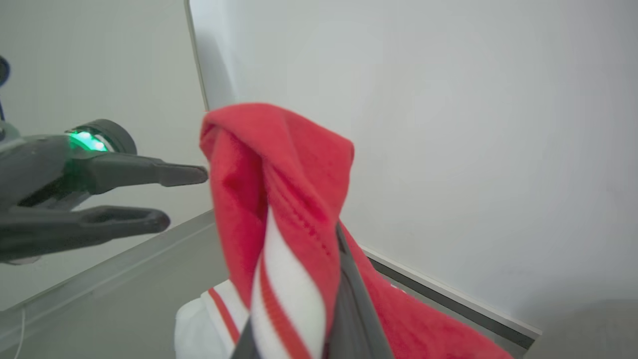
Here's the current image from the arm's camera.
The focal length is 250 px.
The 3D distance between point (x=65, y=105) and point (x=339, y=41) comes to 21.5 inches.
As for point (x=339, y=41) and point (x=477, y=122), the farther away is point (x=339, y=41).
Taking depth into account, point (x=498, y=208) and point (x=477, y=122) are 6.2 inches apart.
